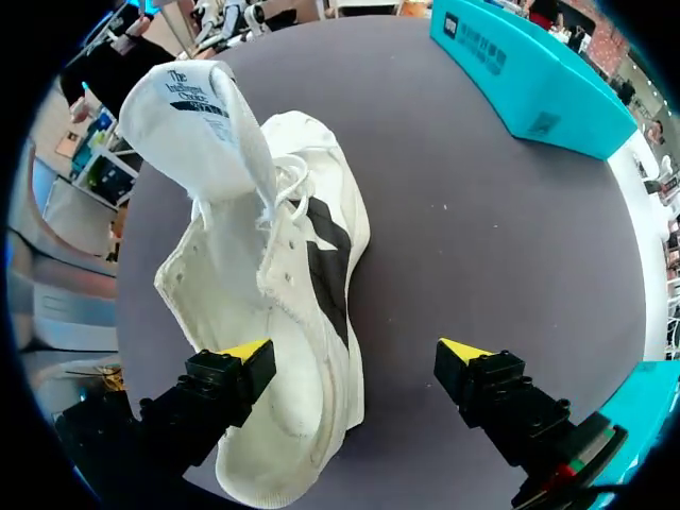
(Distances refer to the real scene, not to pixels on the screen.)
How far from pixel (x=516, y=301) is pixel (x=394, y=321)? Approx. 0.120 m.
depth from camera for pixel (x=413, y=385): Approx. 0.161 m.
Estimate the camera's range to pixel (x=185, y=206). Approx. 0.222 m.
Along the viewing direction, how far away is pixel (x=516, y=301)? Approx. 0.167 m.
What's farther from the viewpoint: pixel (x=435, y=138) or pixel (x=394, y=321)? Pixel (x=435, y=138).
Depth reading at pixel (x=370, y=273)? Approx. 0.185 m.
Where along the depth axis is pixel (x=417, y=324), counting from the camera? Approx. 0.173 m.
